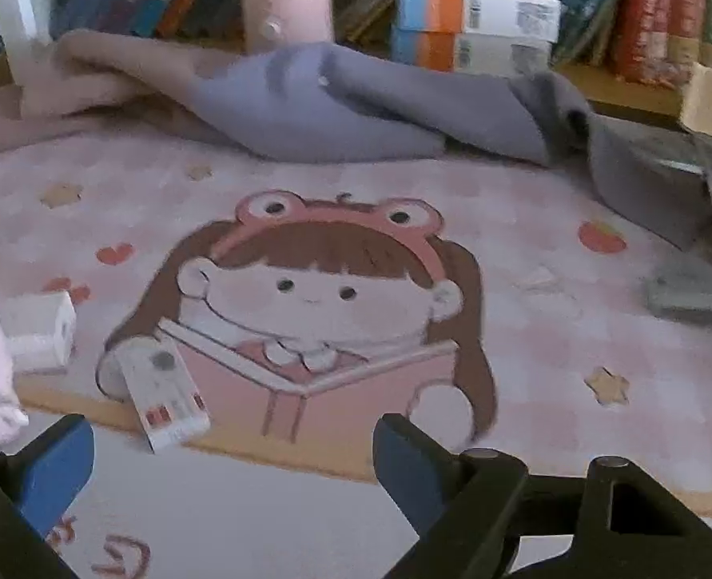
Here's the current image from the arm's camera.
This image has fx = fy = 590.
Say how far point [185, 260] is from point [126, 465].
1: 0.152 metres
2: 0.085 metres
3: 0.047 metres
1
Could you estimate how far the small white box at pixel [165, 394] is from the camera?
1: 0.262 metres
2: 0.489 metres
3: 0.913 metres
1
which is deeper point [507, 333] or point [478, 133]
1: point [478, 133]
2: point [507, 333]
1
Depth reading at point [17, 73]?
1: 0.558 metres
2: 0.952 metres
3: 0.327 metres
1
Say the depth of point [161, 469].
1: 0.248 metres
2: 0.382 metres
3: 0.589 metres
1
